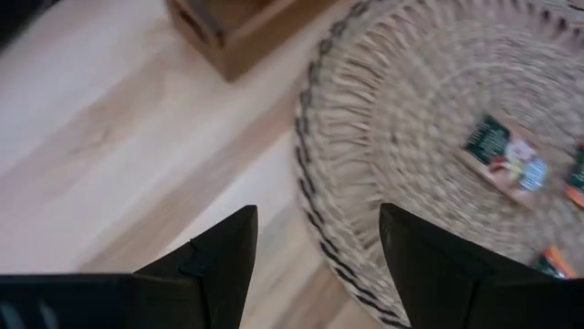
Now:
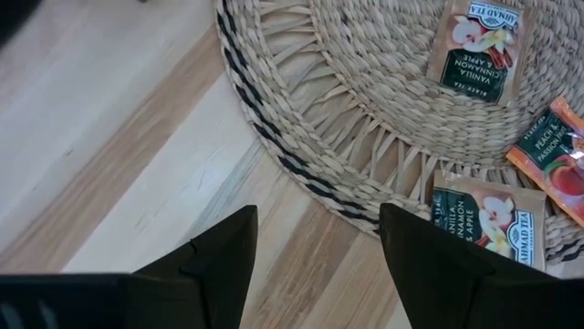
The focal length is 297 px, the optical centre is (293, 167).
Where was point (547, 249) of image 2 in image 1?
hidden
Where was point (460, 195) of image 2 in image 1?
hidden
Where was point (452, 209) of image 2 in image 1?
hidden
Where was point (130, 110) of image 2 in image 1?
[216, 178]
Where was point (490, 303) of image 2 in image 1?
on the gripper
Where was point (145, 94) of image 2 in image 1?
[229, 168]
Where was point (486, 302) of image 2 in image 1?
on the gripper
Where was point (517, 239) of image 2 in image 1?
hidden
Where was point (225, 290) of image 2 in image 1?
on the gripper
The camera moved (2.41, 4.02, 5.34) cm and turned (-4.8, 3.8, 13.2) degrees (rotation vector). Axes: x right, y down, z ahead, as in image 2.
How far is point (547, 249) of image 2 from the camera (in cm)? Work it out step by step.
Match in image 1: hidden, so can't triangulate
Depth ~ 19.3 cm
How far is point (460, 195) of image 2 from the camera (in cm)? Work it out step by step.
Match in image 1: hidden, so can't triangulate
Depth ~ 18.9 cm
